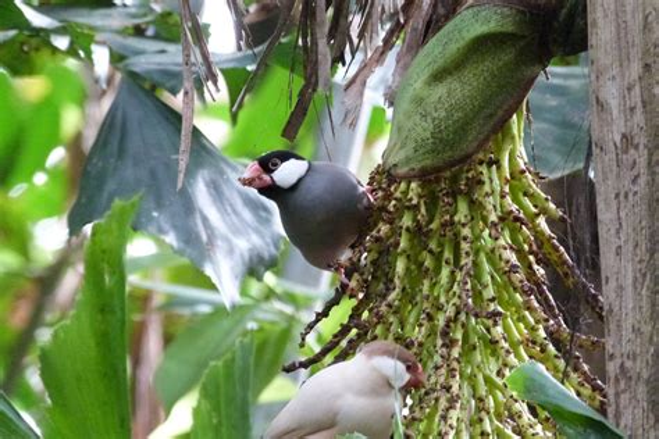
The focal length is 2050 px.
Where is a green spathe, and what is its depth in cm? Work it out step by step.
Position in the image: (463, 88)
Endpoints: (394, 174), (527, 11)
Span in the image = sqrt((527 - 394)^2 + (174 - 11)^2) = 210 px
True span: about 9.3 cm
Depth = focal length * true span / span in the image = 2050 * 9.3 / 210 = 90.8 cm
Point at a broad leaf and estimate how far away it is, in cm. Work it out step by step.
Position in the image: (168, 211)
Endpoints: (102, 128), (266, 267)
Span in the image = sqrt((266 - 102)^2 + (267 - 128)^2) = 215 px
True span: about 12.4 cm
Depth = focal length * true span / span in the image = 2050 * 12.4 / 215 = 118.2 cm
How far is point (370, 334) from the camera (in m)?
0.923
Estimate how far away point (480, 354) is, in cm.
90.2
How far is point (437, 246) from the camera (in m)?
0.928
